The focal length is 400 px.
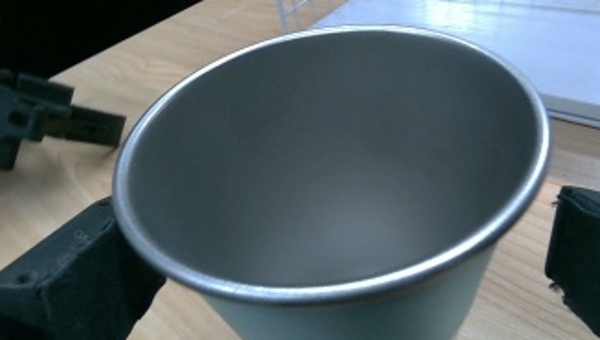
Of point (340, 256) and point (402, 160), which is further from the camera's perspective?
point (340, 256)

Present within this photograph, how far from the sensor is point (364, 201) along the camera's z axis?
0.467 ft

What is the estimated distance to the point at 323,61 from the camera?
118mm

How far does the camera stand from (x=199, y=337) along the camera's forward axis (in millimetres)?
175

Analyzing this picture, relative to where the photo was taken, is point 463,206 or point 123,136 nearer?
point 463,206

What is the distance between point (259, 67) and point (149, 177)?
0.151 ft

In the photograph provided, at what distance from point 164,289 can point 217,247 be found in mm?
99

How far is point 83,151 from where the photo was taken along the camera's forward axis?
304 millimetres

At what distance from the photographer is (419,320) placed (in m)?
0.069

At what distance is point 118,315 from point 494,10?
0.350 meters

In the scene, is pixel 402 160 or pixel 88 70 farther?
pixel 88 70

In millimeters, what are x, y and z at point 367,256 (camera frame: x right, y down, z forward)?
(27, 34, 154)

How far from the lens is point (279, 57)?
0.117 m

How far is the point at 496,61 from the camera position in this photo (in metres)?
0.087

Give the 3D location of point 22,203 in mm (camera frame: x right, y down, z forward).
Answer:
(-183, 22, 272)

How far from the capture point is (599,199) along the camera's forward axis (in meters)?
0.074

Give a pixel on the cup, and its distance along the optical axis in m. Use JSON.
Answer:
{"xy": [336, 166], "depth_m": 0.136}
